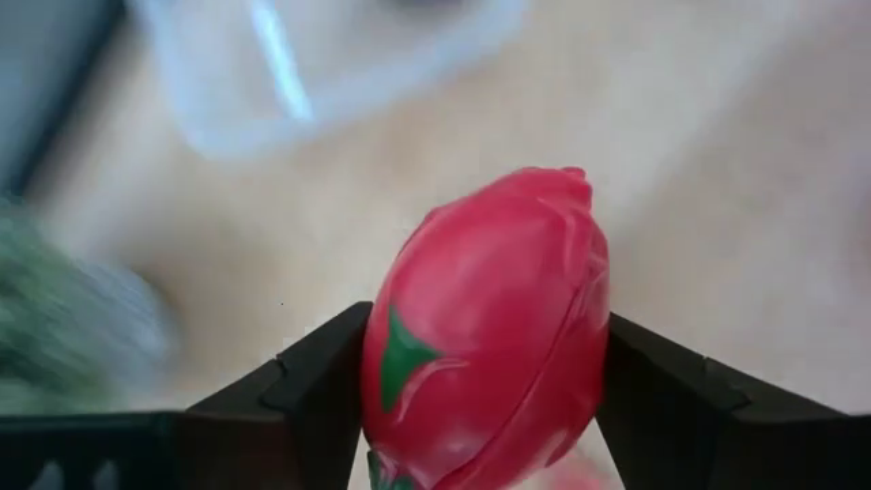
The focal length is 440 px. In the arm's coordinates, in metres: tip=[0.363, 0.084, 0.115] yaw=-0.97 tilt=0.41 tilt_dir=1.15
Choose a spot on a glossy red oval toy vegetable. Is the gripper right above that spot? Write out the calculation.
Glossy red oval toy vegetable: pixel (487, 328)
Spot straight below the gripper: (479, 326)
Offset right in the picture ~ 0.007 m
Offset up in the picture ~ 0.006 m
Picture right, in the arm's axes = (cos(yaw), sin(yaw)) = (cos(-0.97), sin(-0.97)) = (0.565, -0.825)
Picture up, in the arm's axes = (-sin(yaw), cos(yaw)) = (0.825, 0.565)
Move = offset right * picture right + offset up * picture up = 0.007 * (0.565, -0.825) + 0.006 * (0.825, 0.565) = (0.009, -0.002) m
Target = tip + move = (0.363, 0.084) + (0.009, -0.002) = (0.372, 0.082) m
Distance to move = sqrt(0.009**2 + (-0.002)**2) = 0.009 m
Lined up (within 0.02 m)? 0.009 < 0.02, so yes
